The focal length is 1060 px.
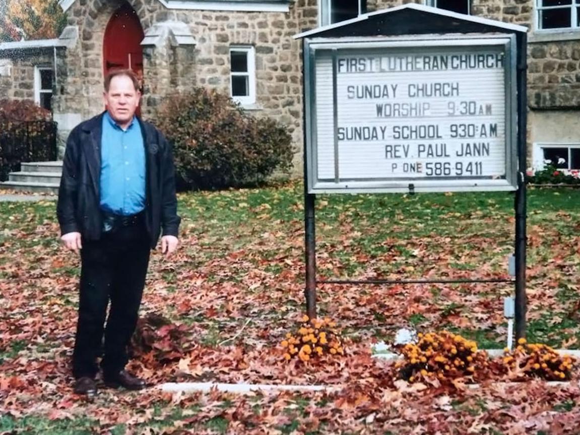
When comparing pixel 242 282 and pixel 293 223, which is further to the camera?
pixel 293 223

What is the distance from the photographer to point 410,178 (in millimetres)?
6773

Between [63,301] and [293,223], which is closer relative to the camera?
[63,301]

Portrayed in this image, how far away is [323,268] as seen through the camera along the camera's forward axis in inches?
418

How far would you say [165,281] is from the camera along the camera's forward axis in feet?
33.7

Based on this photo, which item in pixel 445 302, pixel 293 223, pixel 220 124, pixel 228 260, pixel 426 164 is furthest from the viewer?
pixel 220 124

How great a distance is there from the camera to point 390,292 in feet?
30.7

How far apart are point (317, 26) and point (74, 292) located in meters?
13.3

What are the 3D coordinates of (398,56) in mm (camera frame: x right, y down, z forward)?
(689, -1018, 6703)

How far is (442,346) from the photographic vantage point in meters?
6.25

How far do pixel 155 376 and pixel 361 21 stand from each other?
2.57 meters

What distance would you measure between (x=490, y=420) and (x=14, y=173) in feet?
56.8

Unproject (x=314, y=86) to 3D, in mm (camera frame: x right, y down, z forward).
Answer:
(157, -832, 6750)

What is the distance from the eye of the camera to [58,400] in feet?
20.4

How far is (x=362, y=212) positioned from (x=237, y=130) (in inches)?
212

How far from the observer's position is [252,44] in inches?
890

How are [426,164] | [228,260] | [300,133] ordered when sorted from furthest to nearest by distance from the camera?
[300,133], [228,260], [426,164]

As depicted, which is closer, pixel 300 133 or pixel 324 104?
pixel 324 104

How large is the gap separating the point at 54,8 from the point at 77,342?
123 ft

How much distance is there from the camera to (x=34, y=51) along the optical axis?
25.2m

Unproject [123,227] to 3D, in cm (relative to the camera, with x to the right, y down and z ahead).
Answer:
(-97, 6, 618)

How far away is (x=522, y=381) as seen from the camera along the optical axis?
618 centimetres

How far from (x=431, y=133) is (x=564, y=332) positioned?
1.98m
